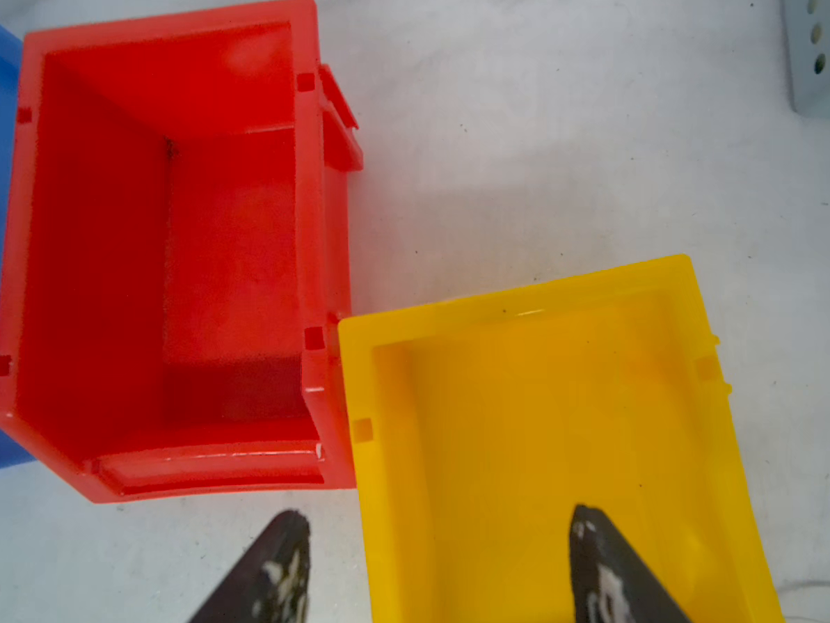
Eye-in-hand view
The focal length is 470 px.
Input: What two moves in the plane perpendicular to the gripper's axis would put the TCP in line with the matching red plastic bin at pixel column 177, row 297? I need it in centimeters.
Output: To center the matching red plastic bin at pixel column 177, row 297 on the tool axis, the gripper moves 13.7 centimeters to the left and 3.2 centimeters down.
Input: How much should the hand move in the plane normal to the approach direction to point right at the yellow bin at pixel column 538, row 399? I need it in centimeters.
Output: To center the yellow bin at pixel column 538, row 399 on the tool axis, the gripper moves 4.6 centimeters to the right and 6.2 centimeters down.
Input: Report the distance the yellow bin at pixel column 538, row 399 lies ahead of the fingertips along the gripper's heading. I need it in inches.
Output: That'd be 4.3 inches.
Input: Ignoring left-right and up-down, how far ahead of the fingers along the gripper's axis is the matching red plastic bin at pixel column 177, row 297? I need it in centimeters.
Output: The matching red plastic bin at pixel column 177, row 297 is 14.5 centimeters ahead.
